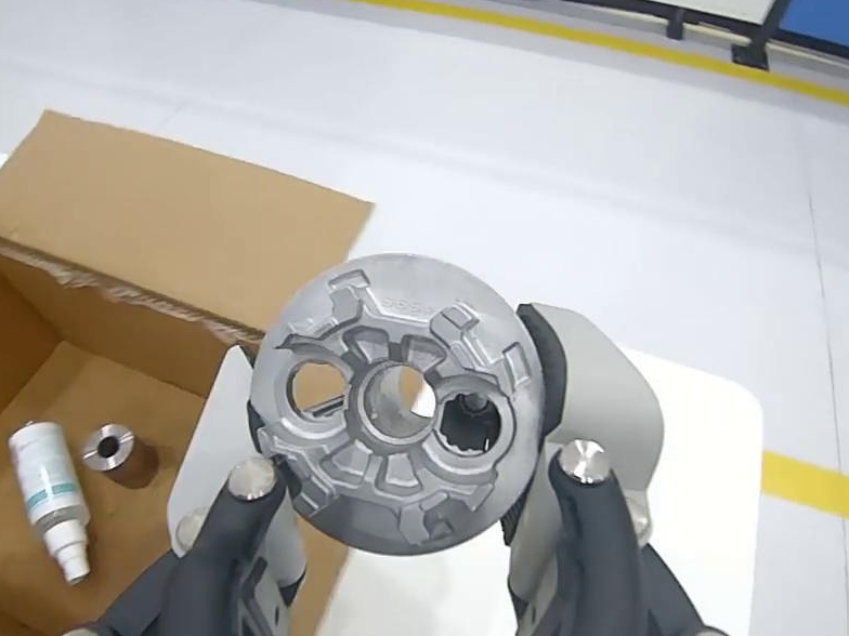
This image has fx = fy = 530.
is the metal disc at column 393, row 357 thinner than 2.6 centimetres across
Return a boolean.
false
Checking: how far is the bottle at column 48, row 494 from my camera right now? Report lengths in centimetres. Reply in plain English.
Relative to the camera, the bottle at column 48, row 494 sits at a depth of 37.7 centimetres.
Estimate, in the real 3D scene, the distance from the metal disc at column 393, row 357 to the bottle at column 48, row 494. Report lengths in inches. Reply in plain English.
The segment joining the metal disc at column 393, row 357 and the bottle at column 48, row 494 has a length of 16.1 inches.
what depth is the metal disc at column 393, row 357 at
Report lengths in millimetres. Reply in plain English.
The depth of the metal disc at column 393, row 357 is 101 millimetres.
